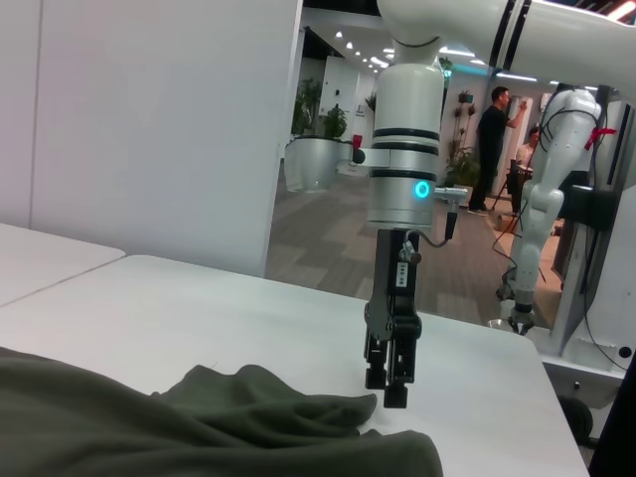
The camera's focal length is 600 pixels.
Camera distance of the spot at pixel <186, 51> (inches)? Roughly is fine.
34
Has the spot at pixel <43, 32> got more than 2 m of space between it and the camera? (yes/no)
no
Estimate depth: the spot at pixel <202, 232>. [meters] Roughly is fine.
0.92
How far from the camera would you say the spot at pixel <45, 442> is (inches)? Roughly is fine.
16
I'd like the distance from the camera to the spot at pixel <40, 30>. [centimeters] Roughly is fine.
90
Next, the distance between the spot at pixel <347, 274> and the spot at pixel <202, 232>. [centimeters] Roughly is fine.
221
